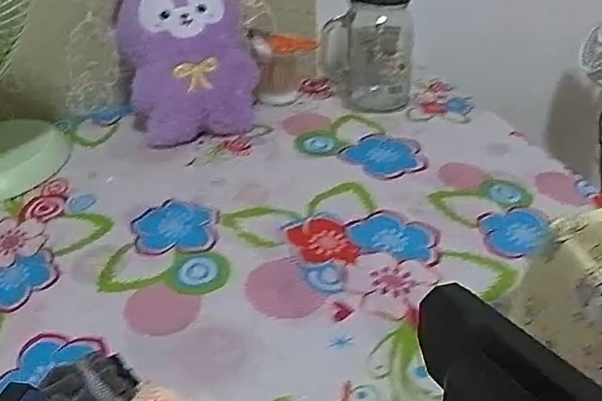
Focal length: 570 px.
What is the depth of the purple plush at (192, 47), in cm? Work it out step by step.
Physical span ≈ 13.0 cm
Endpoints: (128, 63), (243, 35)
Apparent span = sqrt((243 - 128)^2 + (63 - 35)^2) = 118 px
Depth = focal length * physical span / apparent span = 570 * 13.0 / 118 = 62.8 cm
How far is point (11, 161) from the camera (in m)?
0.544
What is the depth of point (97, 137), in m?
0.630
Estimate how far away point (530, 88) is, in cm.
88.9
